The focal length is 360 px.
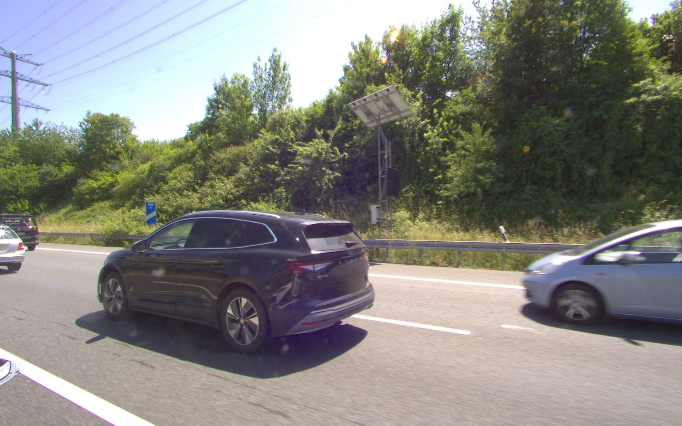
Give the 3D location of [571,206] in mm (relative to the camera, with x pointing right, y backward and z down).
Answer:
(9107, -14300, -254)

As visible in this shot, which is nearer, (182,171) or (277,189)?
(277,189)

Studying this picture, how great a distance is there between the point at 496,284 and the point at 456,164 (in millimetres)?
10302

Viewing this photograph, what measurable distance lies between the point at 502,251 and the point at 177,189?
2381cm

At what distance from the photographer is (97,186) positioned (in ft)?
119

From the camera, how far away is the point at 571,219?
13.7 metres

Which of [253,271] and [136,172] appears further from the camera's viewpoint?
[136,172]

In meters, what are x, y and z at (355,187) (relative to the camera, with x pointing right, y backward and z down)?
(0.81, -20.31, -1.39)

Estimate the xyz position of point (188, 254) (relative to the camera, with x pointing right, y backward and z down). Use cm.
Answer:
(-198, -465, 52)

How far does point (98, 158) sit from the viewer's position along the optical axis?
4252 centimetres

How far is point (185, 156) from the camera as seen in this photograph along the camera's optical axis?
1245 inches

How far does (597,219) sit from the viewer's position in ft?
43.2

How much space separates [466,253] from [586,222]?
5127 millimetres

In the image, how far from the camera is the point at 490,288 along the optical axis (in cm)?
799

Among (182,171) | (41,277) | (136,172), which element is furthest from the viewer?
(136,172)

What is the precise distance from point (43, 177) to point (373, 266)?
53.6m

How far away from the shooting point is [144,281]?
493cm

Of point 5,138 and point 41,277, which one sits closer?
point 41,277

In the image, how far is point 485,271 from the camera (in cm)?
1064

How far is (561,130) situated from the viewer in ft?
47.1

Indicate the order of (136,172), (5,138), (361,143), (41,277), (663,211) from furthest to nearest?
1. (5,138)
2. (136,172)
3. (361,143)
4. (663,211)
5. (41,277)

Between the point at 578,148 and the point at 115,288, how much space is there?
54.2ft

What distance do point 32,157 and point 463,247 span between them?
191 feet
